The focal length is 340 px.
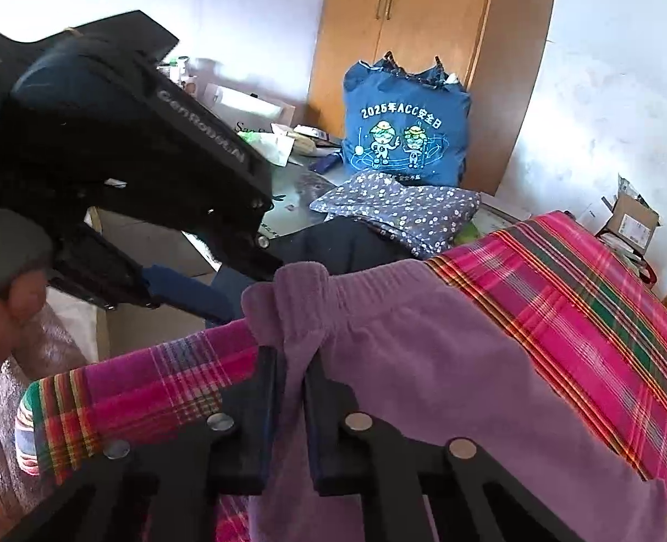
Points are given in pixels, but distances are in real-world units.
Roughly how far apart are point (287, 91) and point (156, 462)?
167.8cm

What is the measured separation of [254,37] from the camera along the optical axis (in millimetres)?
1185

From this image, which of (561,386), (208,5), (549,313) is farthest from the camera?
(208,5)

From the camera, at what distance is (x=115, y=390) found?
0.138 meters

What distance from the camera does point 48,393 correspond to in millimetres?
122

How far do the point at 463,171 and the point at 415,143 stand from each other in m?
0.150

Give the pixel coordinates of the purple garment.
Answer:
(446, 376)

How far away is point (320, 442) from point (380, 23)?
1377mm

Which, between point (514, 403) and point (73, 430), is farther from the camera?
point (514, 403)

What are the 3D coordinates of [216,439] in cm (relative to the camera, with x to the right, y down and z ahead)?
(-2.6, 3.9, 6.8)

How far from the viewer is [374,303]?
0.604ft

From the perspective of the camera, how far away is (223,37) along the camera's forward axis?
111.6cm

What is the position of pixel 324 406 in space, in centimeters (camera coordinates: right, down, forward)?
(-0.2, 3.8, 8.9)

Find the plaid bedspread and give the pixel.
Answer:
(584, 299)

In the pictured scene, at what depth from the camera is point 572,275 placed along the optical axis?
34.5cm

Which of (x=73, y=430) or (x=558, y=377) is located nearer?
(x=73, y=430)

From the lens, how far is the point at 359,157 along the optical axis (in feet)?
2.324

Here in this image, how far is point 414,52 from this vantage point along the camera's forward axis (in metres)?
0.976

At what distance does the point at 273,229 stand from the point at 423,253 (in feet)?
0.704
